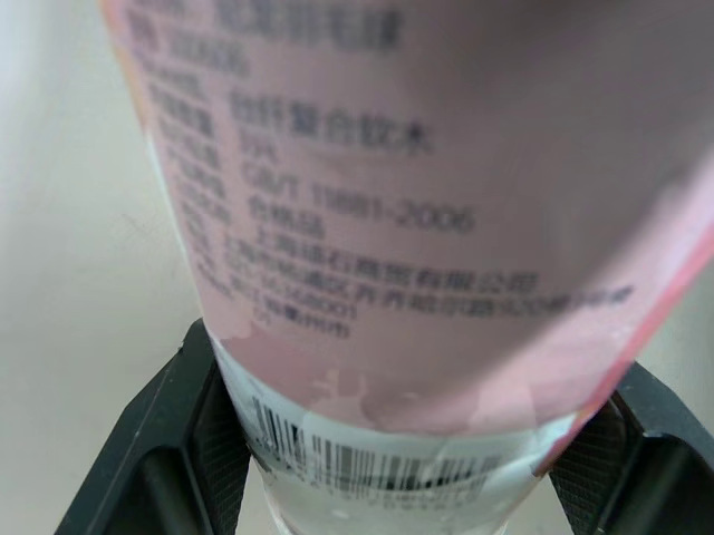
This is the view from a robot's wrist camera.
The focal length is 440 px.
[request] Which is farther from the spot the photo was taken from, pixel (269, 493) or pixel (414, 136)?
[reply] Pixel (269, 493) is further away.
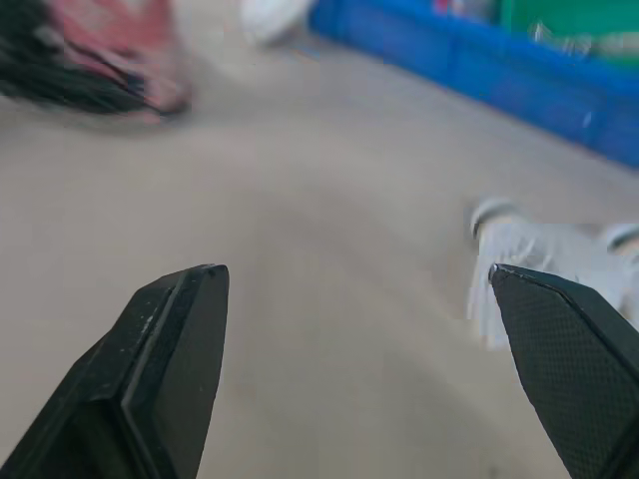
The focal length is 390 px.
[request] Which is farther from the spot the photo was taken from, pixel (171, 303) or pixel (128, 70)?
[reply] Pixel (128, 70) is further away.
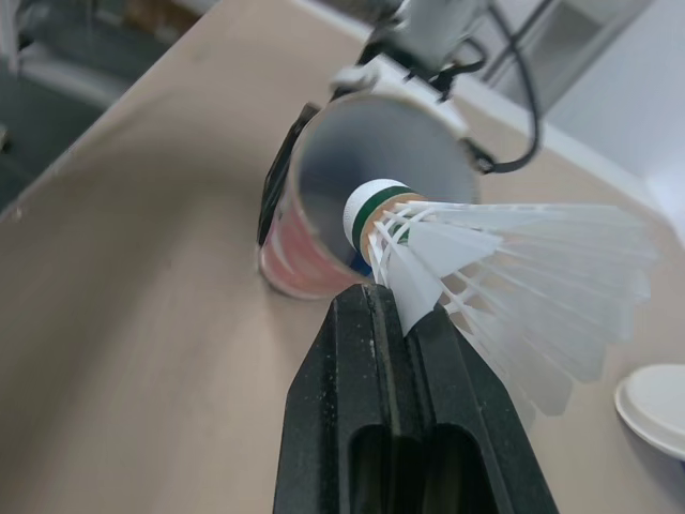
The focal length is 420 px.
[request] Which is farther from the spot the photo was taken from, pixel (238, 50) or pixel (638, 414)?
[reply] Pixel (238, 50) is further away.
